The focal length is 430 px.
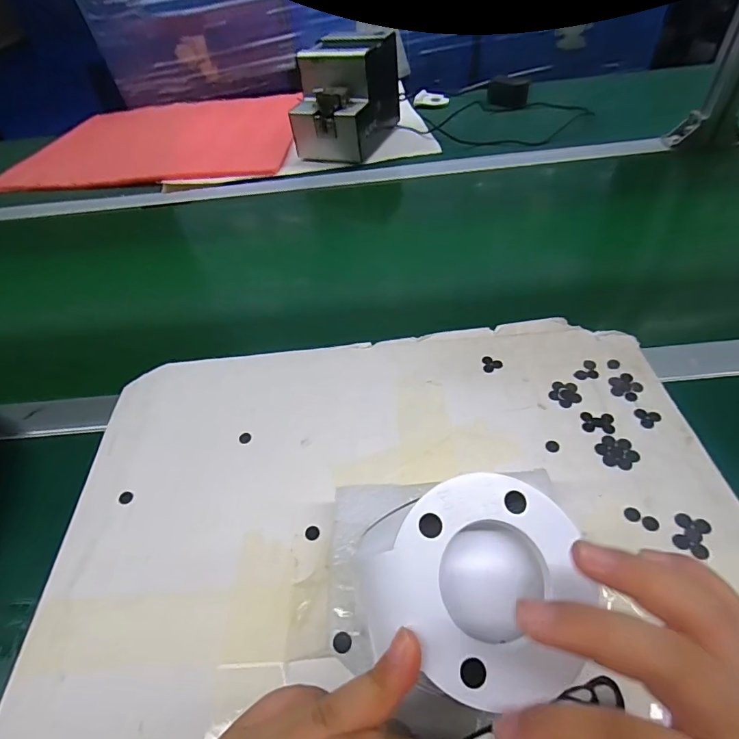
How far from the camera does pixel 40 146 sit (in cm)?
89.6

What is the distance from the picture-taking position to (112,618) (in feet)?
0.948

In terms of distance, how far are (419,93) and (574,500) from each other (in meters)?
0.894

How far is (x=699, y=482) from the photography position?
0.318m

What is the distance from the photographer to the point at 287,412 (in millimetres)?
396

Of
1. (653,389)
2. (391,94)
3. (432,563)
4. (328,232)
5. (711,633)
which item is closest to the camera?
(711,633)

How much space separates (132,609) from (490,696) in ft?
0.809

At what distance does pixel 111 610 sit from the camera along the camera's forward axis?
0.958 feet

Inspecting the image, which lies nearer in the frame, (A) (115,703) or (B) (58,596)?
(A) (115,703)

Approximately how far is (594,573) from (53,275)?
1.501m

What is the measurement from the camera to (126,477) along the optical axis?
362 millimetres

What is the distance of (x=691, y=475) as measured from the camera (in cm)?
32.2

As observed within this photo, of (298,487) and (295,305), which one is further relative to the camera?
(295,305)

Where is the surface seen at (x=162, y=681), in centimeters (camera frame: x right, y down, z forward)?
(-12.7, 19.1, 26.4)

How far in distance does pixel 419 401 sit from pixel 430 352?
0.189ft

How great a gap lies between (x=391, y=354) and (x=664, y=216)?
2.269 feet

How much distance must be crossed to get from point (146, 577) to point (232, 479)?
8.7 cm

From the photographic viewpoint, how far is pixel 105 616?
0.290 m

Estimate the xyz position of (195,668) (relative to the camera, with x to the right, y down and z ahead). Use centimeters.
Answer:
(-10.8, 18.6, 26.9)

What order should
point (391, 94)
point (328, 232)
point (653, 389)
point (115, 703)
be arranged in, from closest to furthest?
1. point (115, 703)
2. point (653, 389)
3. point (391, 94)
4. point (328, 232)

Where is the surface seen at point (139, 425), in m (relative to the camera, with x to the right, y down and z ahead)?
(-0.208, 0.051, 0.392)

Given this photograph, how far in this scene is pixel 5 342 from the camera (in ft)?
4.094

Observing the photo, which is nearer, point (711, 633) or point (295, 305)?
point (711, 633)
